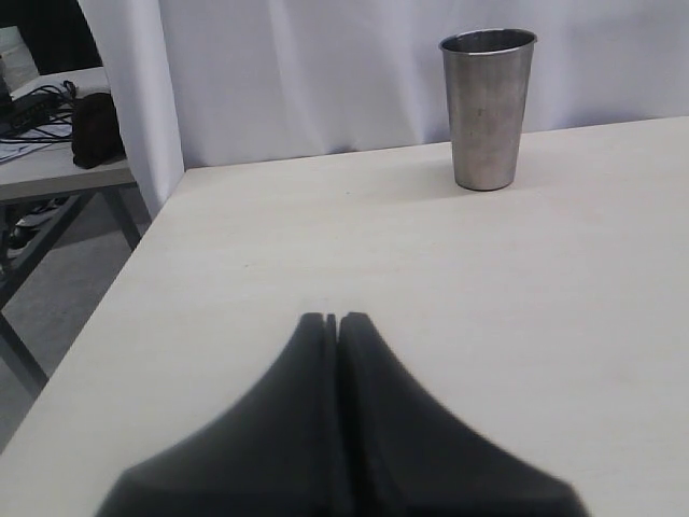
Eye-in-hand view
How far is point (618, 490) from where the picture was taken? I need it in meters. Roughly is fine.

Roughly 0.27 meters

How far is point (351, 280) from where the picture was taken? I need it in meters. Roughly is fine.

Roughly 0.46 meters

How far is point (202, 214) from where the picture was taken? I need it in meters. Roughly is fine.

Roughly 0.60 meters

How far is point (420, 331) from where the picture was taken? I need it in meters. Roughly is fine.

Roughly 0.39 meters

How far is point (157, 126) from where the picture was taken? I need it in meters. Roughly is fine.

Roughly 0.62 meters

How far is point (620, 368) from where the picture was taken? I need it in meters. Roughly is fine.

Roughly 0.34 meters

